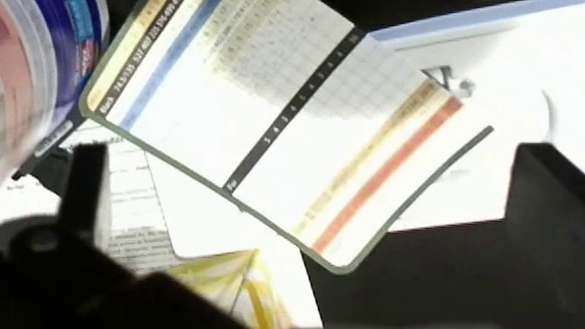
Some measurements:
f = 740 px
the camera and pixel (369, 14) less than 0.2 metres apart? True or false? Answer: False.
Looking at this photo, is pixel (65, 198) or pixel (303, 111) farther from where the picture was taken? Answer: Pixel (303, 111).
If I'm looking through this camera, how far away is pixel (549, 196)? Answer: ~0.154 metres.
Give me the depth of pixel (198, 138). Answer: ~0.347 metres.
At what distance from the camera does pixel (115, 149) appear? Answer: ~0.352 metres.
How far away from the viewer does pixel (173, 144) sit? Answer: ~0.349 metres.
